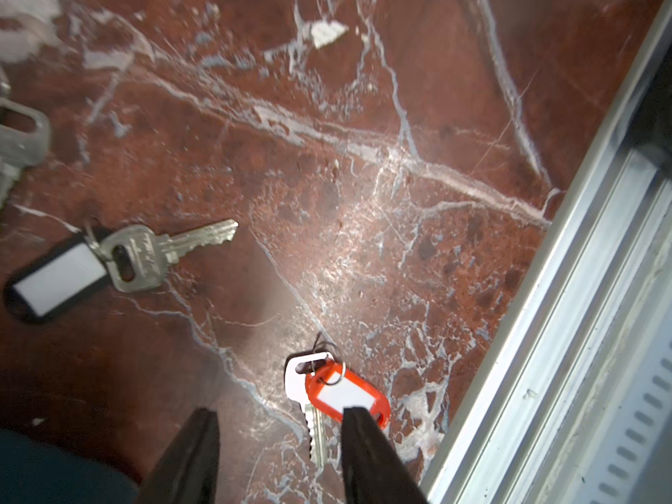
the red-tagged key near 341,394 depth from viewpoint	0.162 meters
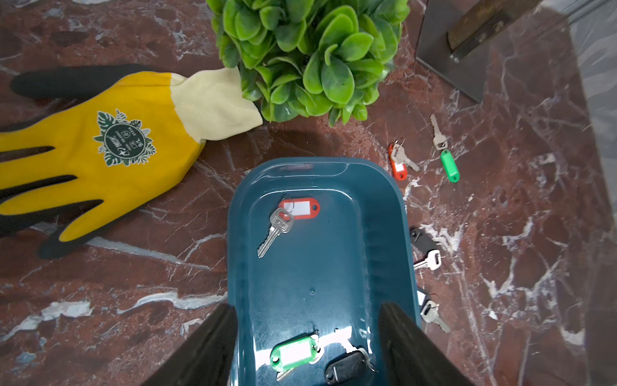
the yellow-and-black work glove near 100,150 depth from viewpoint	0.177 meters
